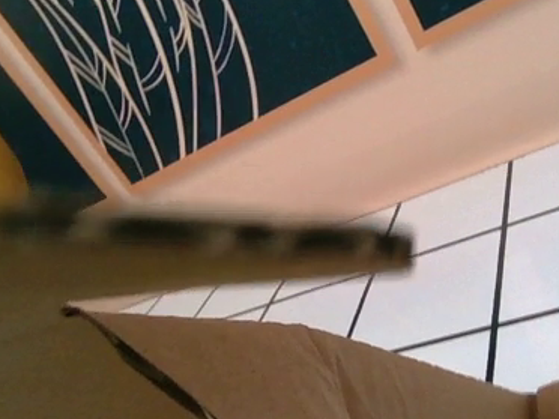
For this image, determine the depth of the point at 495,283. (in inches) The range from the camera to the point at 495,283 is 12.8 inches.
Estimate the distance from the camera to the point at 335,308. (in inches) From the look of it, the point at 335,308 is 16.2 inches from the camera.
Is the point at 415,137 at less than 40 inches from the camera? yes
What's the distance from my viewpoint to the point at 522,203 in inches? Measured from the camera, the point at 522,203 is 15.1 inches away.
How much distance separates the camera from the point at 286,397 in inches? The point at 286,397 appears at a camera distance of 3.0 inches.
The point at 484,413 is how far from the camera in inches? Looking through the camera, the point at 484,413 is about 5.7 inches away.
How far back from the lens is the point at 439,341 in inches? The camera depth at the point at 439,341 is 12.2 inches.
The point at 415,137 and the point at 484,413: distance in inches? A straight line from the point at 415,137 to the point at 484,413 would be 15.4 inches long.
